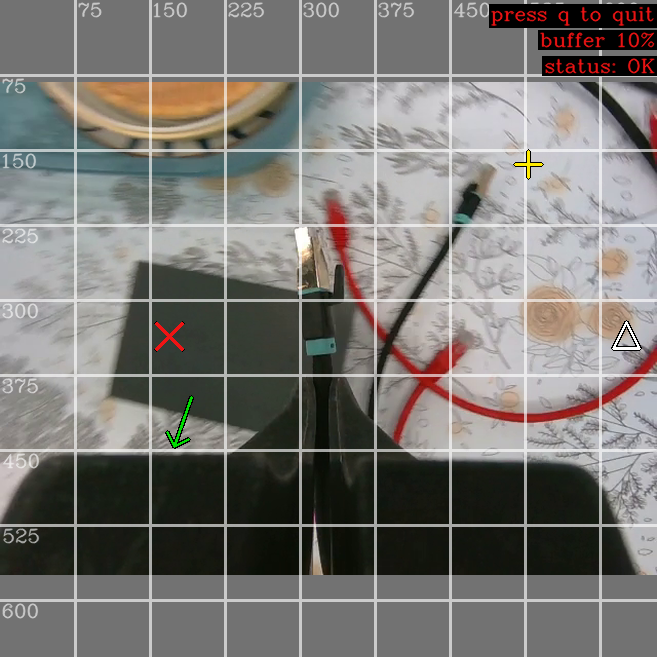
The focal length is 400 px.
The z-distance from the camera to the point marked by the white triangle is 27 centimeters.
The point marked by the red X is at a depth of 28 centimeters.
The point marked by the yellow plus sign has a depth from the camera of 28 centimeters.
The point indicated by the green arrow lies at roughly 30 centimeters from the camera.
